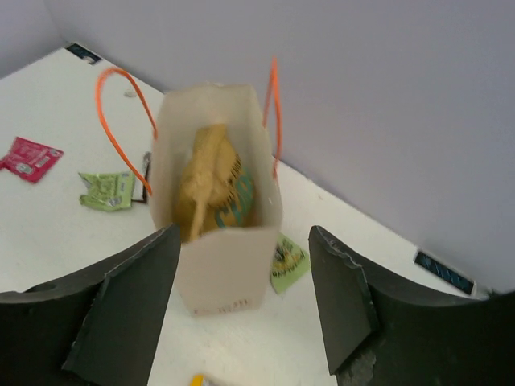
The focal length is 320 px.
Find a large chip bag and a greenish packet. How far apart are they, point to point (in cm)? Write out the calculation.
Large chip bag: at (211, 181), depth ≈ 35.4 cm
Greenish packet: at (287, 260), depth ≈ 54.9 cm
Difference across the image ≈ 16.5 cm
Depth difference = 54.9 - 35.4 = 19.5 cm
Distance = sqrt(difference across the image^2 + depth difference^2) = sqrt(16.5^2 + 19.5^2) = 25.5 cm
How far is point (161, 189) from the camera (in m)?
0.335
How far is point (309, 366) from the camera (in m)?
0.471
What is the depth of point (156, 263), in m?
0.114
